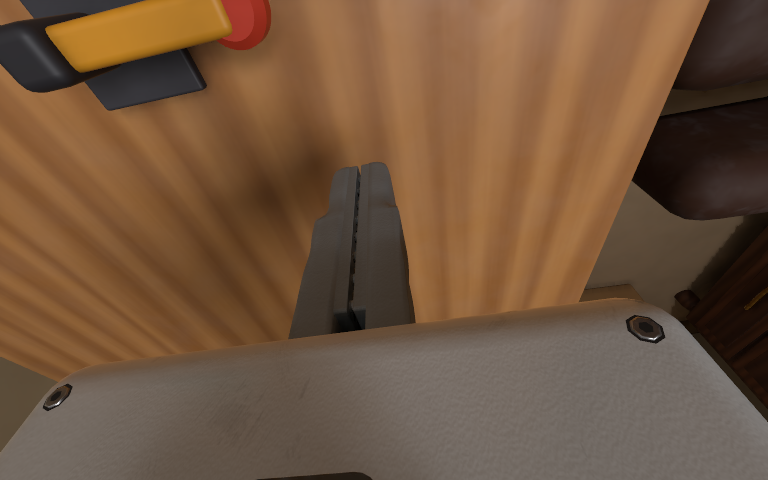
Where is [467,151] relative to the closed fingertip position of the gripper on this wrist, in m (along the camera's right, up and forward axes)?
(0.073, 0.033, 0.088)

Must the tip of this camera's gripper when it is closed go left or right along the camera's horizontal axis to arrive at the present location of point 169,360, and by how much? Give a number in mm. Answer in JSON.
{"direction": "left", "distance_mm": 30}

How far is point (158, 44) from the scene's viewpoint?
0.13 metres

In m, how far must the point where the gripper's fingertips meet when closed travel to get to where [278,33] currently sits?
0.11

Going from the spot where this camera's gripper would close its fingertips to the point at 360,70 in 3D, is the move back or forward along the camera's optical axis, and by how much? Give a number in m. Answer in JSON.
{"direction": "forward", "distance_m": 0.048}

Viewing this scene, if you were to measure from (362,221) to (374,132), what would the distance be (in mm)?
145

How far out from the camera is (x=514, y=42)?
18.2cm

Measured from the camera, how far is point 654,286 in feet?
5.68

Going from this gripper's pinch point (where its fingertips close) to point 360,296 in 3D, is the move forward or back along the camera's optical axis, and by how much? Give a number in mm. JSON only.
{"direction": "back", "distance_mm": 70}

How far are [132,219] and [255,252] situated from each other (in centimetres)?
10.6

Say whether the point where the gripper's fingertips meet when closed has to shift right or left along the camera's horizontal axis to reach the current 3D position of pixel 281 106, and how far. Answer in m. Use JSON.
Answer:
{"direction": "left", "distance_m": 0.062}

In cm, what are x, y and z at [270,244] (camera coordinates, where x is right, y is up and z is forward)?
(-11.1, -0.4, 29.1)

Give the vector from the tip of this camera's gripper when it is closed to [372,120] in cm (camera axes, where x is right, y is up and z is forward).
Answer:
(0.0, 5.0, 7.0)

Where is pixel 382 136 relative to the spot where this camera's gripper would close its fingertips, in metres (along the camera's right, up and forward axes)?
(0.007, 0.041, 0.078)

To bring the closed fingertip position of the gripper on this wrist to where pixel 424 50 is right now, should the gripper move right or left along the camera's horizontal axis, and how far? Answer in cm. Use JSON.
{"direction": "right", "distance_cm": 3.4}

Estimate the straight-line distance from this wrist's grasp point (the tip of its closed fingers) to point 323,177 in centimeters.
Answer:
10.9

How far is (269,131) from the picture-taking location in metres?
0.21

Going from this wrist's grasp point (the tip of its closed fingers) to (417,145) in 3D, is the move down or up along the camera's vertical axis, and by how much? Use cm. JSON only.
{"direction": "up", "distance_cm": 3.6}

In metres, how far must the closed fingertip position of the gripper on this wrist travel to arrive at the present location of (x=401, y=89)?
0.09

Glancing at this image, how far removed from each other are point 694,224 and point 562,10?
1.85 m
